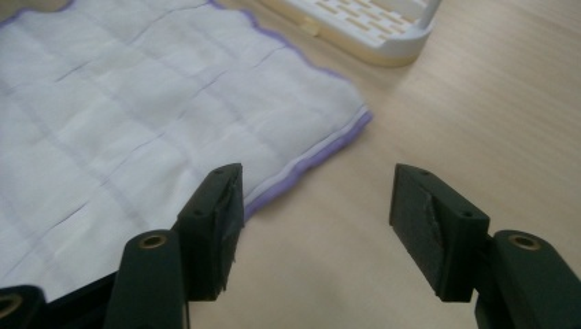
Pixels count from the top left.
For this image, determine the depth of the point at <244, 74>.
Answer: About 8.8in.
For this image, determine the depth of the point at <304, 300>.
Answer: About 5.9in.
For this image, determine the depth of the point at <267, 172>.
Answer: About 7.2in.
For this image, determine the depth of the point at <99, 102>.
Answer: About 8.1in.
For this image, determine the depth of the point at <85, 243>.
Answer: About 6.2in.
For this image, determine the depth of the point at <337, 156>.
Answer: About 7.5in.
